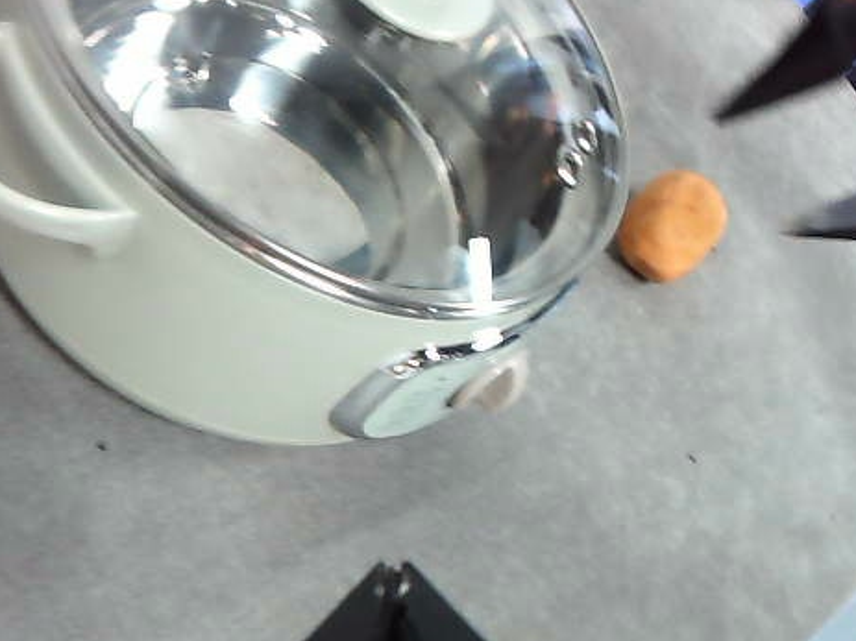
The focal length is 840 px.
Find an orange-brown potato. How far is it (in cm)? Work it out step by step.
Location: (677, 218)
Edges: (640, 193), (703, 256)
Apparent span = sqrt((703 - 640)^2 + (256 - 193)^2) = 89 px
True span: about 5.8 cm
Depth = focal length * true span / apparent span = 840 * 5.8 / 89 = 54.7 cm
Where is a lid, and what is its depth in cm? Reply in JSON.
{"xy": [402, 143], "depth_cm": 42.0}
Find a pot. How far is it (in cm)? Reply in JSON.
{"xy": [294, 207], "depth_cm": 42.6}
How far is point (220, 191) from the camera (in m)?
0.408
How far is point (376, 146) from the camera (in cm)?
42.7
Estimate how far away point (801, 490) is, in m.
0.559
